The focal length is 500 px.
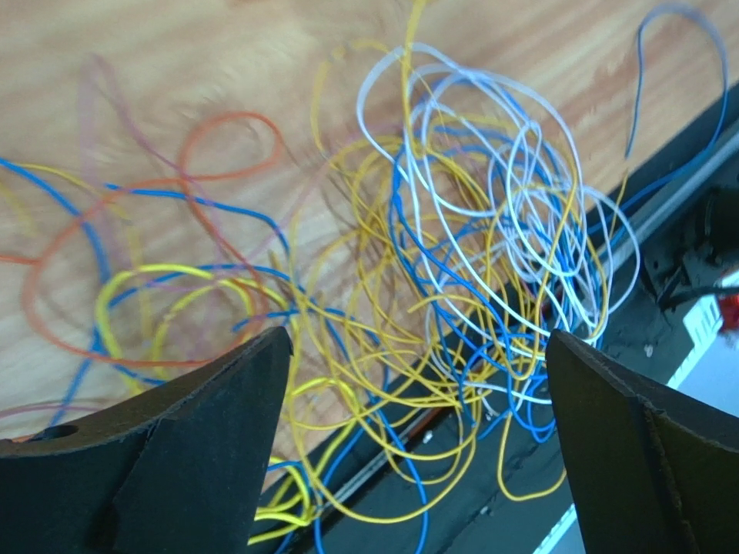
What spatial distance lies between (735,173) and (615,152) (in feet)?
0.481

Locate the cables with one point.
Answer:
(463, 231)

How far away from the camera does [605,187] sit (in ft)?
1.136

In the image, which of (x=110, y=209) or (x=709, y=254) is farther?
(x=709, y=254)

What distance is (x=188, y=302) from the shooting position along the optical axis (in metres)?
0.230

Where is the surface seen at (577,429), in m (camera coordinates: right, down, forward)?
(0.049, 0.036, 0.112)

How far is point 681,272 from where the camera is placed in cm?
36.7

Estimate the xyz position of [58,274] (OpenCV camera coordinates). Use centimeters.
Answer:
(-12.3, -0.1, 21.1)

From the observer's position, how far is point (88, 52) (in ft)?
0.706

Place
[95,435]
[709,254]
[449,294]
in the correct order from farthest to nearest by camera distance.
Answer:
[709,254], [449,294], [95,435]

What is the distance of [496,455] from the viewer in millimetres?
299

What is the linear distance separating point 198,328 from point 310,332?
0.052 metres

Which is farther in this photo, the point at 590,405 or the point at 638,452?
the point at 590,405

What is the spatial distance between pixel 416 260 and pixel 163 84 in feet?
0.478

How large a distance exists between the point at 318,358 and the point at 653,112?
0.322 metres

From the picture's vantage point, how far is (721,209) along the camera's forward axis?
1.195 feet

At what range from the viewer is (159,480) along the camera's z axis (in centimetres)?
7.8

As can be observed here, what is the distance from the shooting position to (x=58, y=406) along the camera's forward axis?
0.211m
